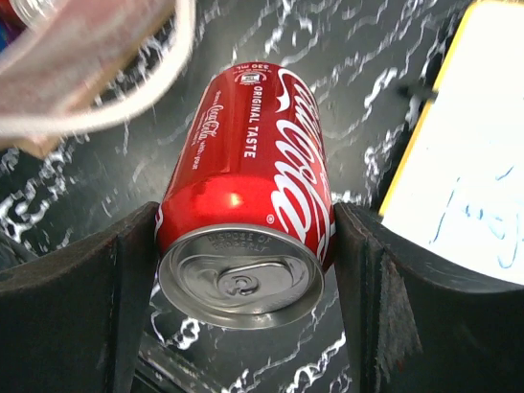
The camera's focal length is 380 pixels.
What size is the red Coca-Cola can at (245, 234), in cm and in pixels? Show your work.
Actual size ≈ 12.0 cm
Opposite edges: (245, 63), (245, 328)
Apparent size = 328 − 63 = 265 px
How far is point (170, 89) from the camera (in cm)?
41.6
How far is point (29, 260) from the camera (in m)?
0.429
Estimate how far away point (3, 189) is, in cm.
41.6
